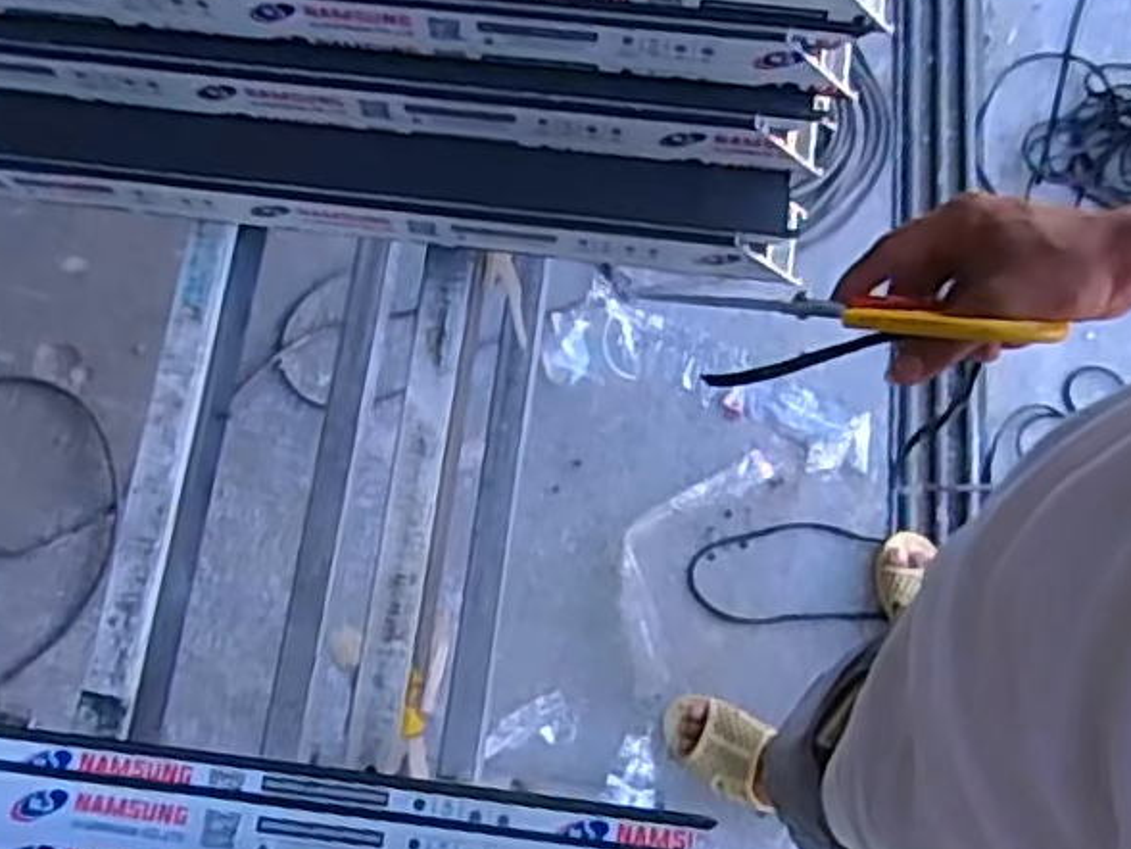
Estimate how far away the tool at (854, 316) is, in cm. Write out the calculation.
Opposite edges: (648, 291), (1057, 341)
Physical size across the view ≈ 21.8 cm
Apparent size = √((1057 − 648)² + (341 − 291)²) = 412 px
Focal length ≈ 1090 px
Distance = focal length × physical size / apparent size = 1090 × 21.8 / 412 = 57.7 cm
